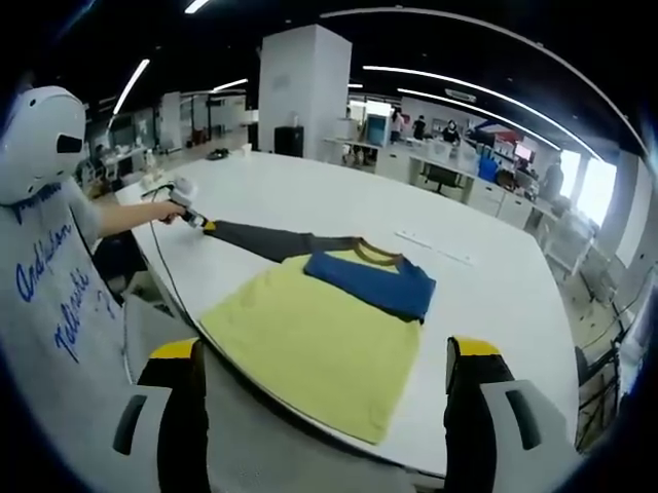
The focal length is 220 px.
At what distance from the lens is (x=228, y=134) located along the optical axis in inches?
211.53

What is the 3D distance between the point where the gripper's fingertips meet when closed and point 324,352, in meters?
0.23

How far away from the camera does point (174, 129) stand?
173.92 inches

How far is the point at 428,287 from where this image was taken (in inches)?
17.90

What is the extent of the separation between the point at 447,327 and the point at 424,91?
717.4 centimetres

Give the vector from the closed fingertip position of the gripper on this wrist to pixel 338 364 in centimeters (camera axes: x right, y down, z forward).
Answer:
(1.0, 13.4, 18.5)

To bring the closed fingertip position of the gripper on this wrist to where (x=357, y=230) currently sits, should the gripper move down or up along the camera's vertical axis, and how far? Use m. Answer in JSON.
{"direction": "up", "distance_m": 0.105}

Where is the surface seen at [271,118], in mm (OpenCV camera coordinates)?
(-816, -1965, 2847)

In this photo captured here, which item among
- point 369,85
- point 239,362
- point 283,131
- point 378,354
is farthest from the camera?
point 369,85

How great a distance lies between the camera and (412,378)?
0.29m

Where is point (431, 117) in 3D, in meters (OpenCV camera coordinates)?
(3.346, -4.078, 5.374)

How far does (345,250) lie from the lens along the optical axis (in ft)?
1.89

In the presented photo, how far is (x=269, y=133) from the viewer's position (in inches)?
117.81

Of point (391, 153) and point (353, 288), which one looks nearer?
point (353, 288)

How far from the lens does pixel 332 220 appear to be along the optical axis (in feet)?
2.33

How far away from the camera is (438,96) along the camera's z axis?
470.7cm

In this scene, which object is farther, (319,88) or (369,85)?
(369,85)

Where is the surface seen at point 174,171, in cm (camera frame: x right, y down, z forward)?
(-109.8, -55.1, 123.2)

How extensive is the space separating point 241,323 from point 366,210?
1.982 feet

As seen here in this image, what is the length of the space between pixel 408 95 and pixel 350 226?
737.2 cm

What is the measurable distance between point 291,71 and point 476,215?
2979 mm

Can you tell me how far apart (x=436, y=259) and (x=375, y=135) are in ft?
7.40

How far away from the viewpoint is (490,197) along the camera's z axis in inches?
71.88

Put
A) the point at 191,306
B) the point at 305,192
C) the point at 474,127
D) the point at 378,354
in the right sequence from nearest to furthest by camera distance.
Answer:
the point at 378,354
the point at 191,306
the point at 305,192
the point at 474,127

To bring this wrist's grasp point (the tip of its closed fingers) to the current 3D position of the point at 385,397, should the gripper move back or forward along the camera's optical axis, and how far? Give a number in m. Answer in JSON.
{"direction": "forward", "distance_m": 0.134}

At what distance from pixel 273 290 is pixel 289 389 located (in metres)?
0.21

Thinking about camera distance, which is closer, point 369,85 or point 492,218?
point 492,218
